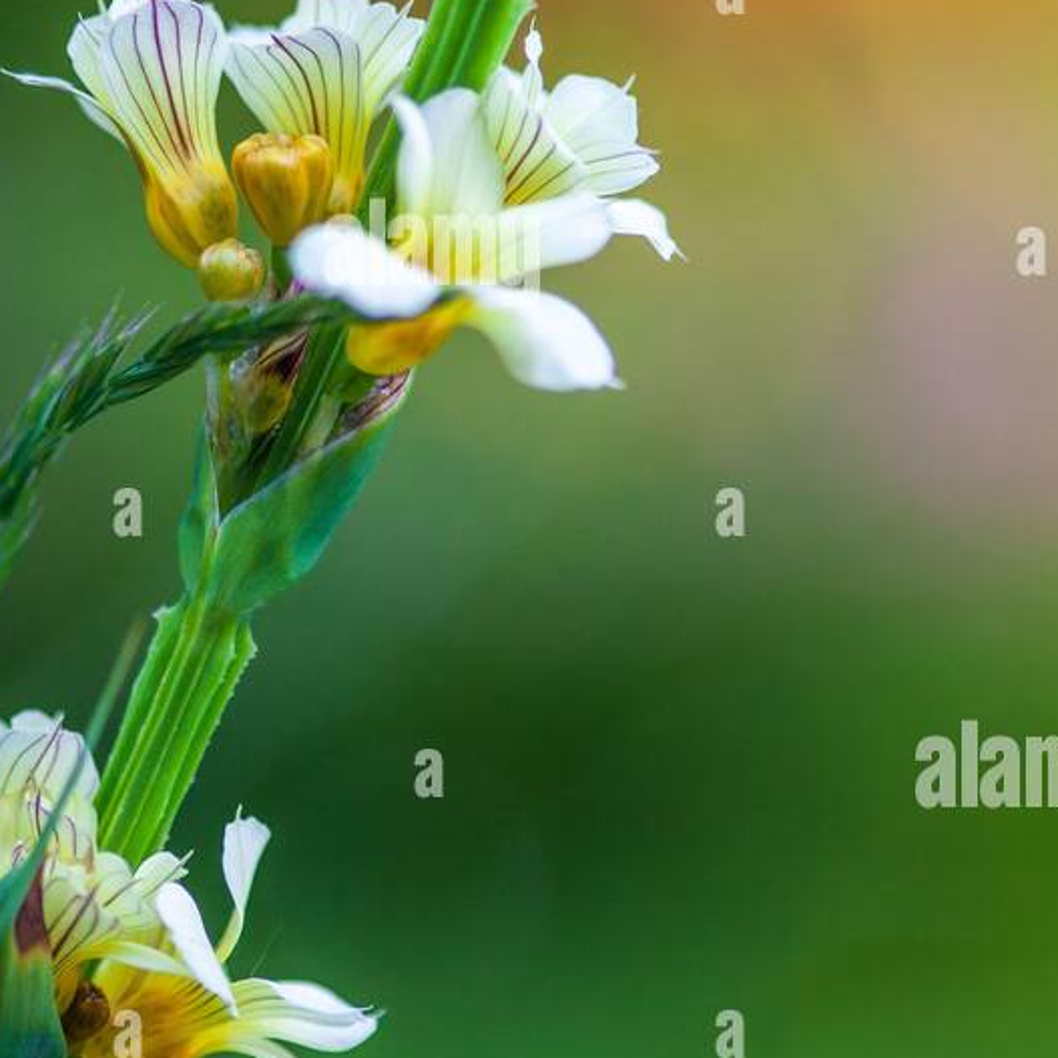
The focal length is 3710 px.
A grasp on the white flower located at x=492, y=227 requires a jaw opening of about 1.8 cm.
